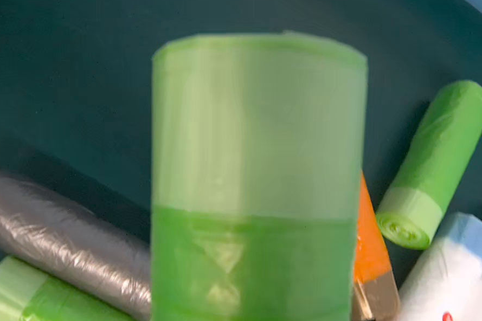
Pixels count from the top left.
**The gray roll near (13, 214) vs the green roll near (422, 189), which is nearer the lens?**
the gray roll

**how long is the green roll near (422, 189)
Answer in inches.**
about 6 inches

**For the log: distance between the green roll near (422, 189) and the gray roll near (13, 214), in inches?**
about 11 inches

